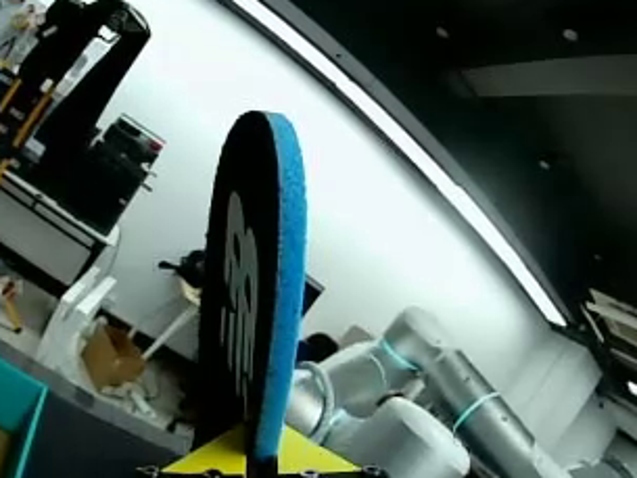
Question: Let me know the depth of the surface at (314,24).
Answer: 106.8 in.

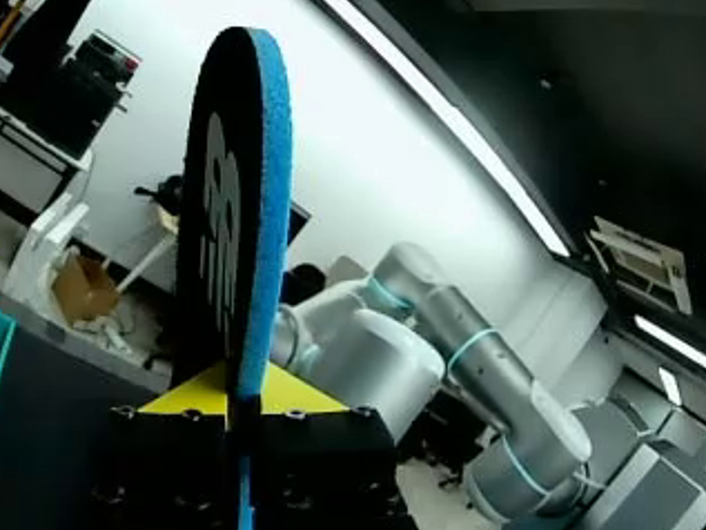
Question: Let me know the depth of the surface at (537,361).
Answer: 208.6 in.

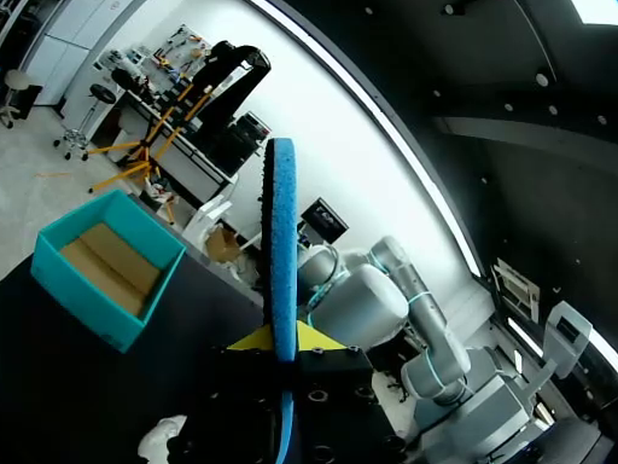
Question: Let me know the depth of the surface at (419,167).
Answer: 117.7 in.

